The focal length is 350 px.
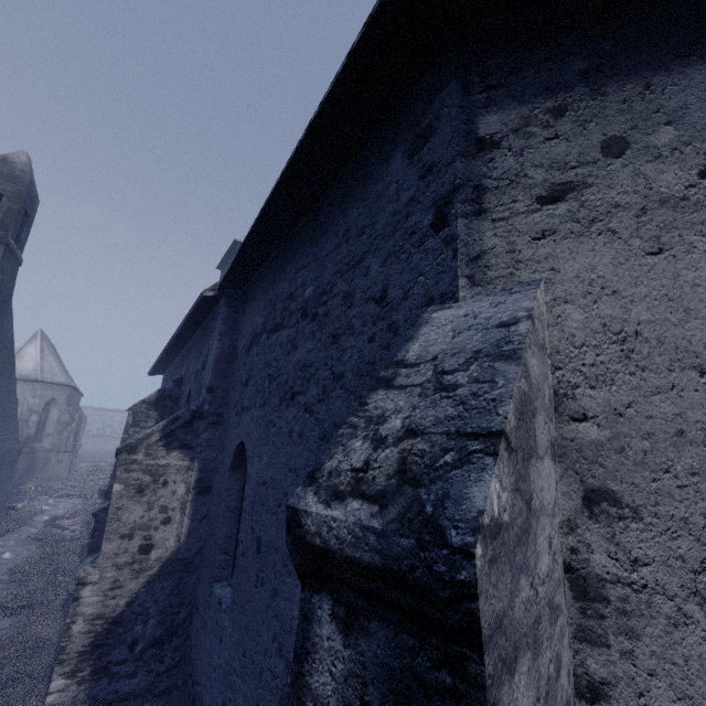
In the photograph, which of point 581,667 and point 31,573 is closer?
point 581,667

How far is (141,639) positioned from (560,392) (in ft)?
24.2

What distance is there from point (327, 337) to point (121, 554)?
5.35 metres

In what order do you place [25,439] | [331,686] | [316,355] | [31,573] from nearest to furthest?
[331,686] → [316,355] → [31,573] → [25,439]

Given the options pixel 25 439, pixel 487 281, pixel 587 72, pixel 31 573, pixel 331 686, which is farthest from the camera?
pixel 25 439

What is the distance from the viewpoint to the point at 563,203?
7.03 feet

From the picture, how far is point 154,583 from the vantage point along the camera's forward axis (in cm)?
593

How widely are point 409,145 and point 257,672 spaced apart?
521 cm

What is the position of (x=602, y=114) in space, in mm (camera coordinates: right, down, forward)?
(1565, -1496, 2211)

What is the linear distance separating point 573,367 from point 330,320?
7.57ft

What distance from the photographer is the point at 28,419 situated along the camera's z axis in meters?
26.3

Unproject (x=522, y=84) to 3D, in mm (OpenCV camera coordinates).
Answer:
(1175, -1864, 2449)

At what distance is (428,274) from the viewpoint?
2.48 metres

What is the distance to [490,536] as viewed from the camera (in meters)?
0.89

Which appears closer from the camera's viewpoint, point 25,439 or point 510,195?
point 510,195

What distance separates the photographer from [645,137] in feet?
6.86

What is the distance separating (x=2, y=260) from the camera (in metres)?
10.8

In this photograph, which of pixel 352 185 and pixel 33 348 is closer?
pixel 352 185

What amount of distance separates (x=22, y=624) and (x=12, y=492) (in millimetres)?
19146

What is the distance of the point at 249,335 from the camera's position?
20.7 feet

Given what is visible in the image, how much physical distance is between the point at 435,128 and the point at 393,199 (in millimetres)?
596

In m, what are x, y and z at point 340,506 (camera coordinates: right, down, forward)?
(-0.04, 0.48, 1.11)

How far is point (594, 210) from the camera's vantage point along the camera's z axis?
6.81 feet
